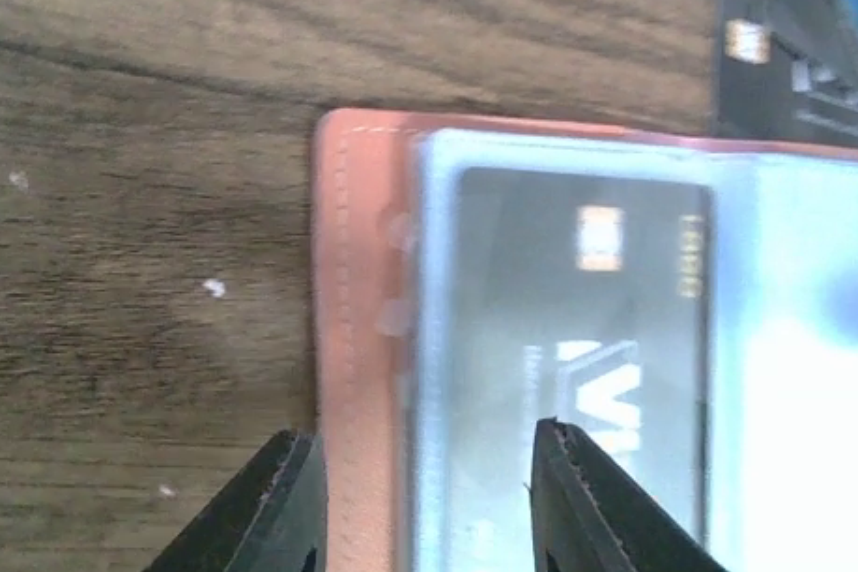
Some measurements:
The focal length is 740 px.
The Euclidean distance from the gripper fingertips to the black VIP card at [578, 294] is 41 millimetres.
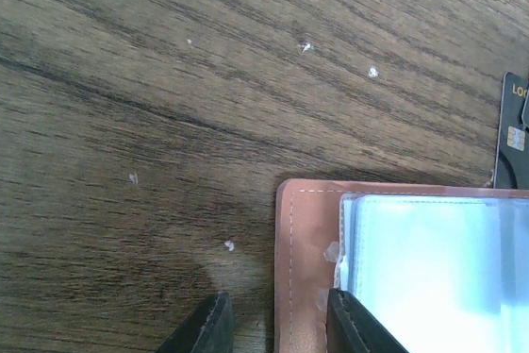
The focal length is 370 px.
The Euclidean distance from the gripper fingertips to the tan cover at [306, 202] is 31 millimetres.
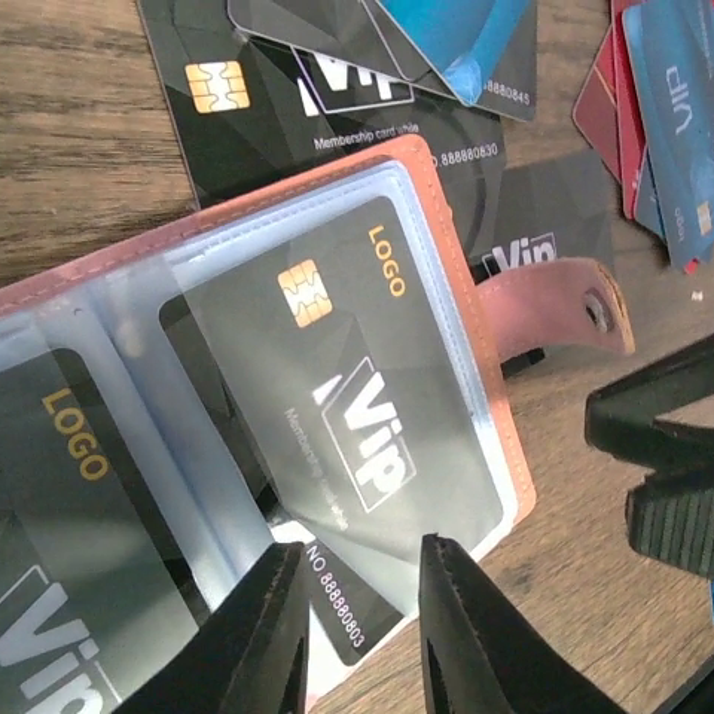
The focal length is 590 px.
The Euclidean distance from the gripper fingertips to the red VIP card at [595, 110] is 152 millimetres.
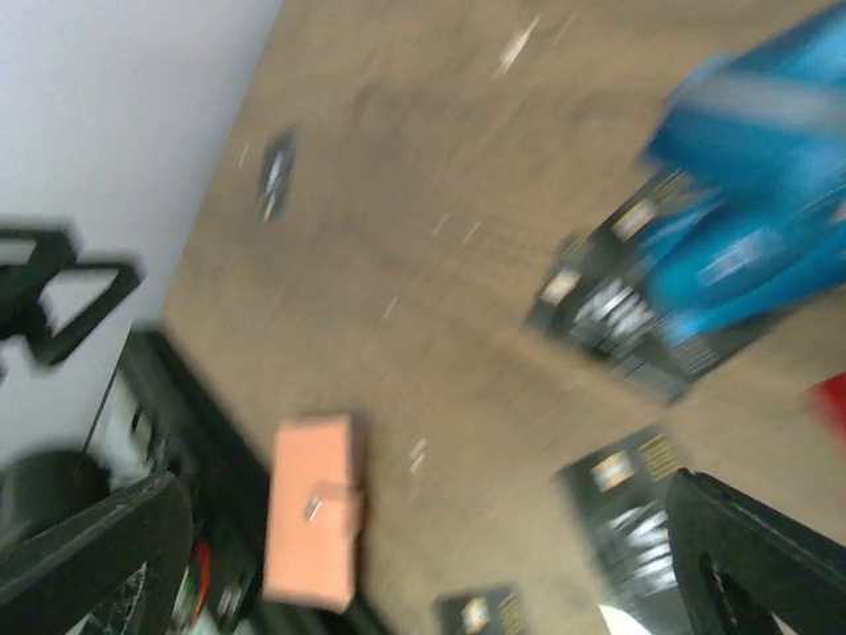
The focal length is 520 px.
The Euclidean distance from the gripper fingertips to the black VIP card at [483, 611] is 192 millimetres.
